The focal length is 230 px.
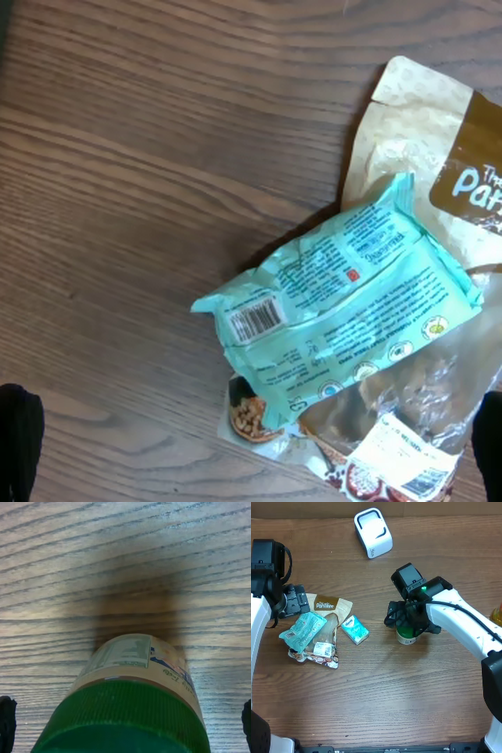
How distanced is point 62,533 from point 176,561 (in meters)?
0.068

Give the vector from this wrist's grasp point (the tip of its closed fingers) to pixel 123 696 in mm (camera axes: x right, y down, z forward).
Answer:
(-5, -11, -19)

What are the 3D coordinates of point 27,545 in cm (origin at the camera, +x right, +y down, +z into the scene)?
(-5.9, -5.0, 13.7)

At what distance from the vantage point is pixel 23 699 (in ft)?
0.556

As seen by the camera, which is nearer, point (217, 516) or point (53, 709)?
point (217, 516)

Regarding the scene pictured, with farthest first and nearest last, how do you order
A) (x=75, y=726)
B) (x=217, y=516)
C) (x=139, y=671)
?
1. (x=217, y=516)
2. (x=139, y=671)
3. (x=75, y=726)

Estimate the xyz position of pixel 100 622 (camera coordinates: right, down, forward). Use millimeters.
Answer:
(-16, -3, 145)

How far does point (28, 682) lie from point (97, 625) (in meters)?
0.068

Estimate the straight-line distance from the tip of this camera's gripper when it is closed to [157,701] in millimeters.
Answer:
22

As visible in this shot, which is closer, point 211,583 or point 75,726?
point 75,726

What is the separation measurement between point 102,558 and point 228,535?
0.236 ft

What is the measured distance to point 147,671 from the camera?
0.092 m

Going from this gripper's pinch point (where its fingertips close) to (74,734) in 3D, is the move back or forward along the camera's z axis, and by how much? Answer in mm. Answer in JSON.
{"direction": "back", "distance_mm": 28}

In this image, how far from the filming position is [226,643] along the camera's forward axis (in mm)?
138

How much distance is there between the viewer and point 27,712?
172 mm

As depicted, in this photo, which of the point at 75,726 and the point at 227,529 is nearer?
the point at 75,726

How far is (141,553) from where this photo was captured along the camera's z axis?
0.130 meters

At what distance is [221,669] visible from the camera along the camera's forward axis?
0.469 ft

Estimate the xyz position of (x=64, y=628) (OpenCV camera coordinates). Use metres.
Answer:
(-0.040, 0.001, 0.149)

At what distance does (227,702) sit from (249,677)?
2.3 centimetres

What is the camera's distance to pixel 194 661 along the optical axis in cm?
14.4

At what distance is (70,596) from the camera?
0.143m

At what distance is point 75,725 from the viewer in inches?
2.67

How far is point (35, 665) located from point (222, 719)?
5.30 inches

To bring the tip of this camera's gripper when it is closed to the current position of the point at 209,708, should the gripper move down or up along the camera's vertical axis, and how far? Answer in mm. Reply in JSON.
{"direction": "down", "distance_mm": 21}

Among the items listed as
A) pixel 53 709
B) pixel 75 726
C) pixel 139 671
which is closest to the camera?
pixel 75 726

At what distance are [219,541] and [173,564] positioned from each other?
1.09 inches
